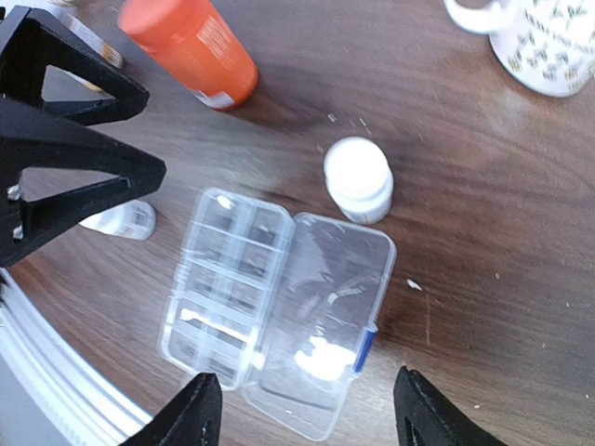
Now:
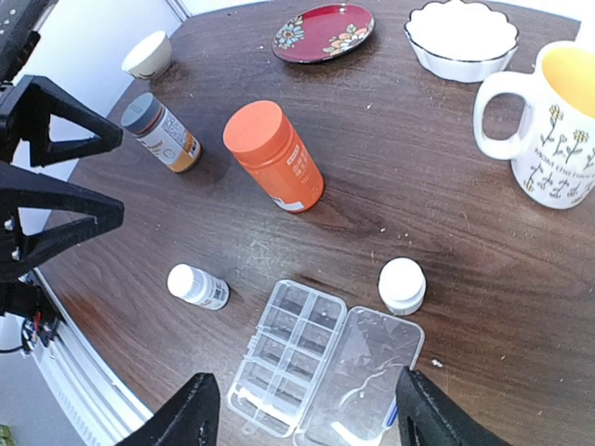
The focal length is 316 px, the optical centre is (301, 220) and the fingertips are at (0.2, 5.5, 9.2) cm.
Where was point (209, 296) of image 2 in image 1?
[129, 223]
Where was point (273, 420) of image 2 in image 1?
[218, 369]
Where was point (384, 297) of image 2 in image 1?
[335, 197]
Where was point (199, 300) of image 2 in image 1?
[117, 229]
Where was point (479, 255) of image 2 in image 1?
[458, 145]
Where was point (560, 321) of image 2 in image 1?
[563, 231]
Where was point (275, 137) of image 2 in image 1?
[179, 6]
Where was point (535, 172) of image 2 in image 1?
[524, 44]
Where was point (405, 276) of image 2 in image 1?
[361, 162]
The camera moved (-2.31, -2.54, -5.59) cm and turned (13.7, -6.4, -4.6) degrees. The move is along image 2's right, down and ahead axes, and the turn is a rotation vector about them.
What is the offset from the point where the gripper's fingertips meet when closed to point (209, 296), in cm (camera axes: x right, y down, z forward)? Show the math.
Match in image 1: (129, 223)
Lens distortion: too large to triangulate
Estimated depth: about 27.5 cm
Right of the camera: about -8.4 cm
Down from the camera: about 7.0 cm
Offset = (right, down, depth) - fingertips = (-8.4, 7.0, 27.5) - (0.2, 5.5, 9.2) = (-8.6, 1.5, 18.3) cm
Is that point where the fingertips would close? no
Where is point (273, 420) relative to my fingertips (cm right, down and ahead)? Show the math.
Match in image 1: (218, 369)
Lens distortion: too large to triangulate
Estimated depth: about 22.9 cm
Right of the camera: about -2.4 cm
Down from the camera: about 16.8 cm
Offset = (right, down, depth) - fingertips = (-2.4, 16.8, 22.9) - (0.2, 5.5, 9.2) = (-2.6, 11.3, 13.7) cm
Is that point where the fingertips would close? no
